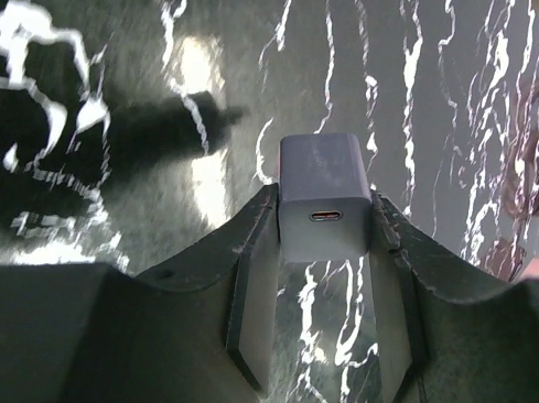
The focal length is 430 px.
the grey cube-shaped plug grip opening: 0.026 metres
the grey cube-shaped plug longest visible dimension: 0.042 metres
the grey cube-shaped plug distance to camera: 0.126 metres
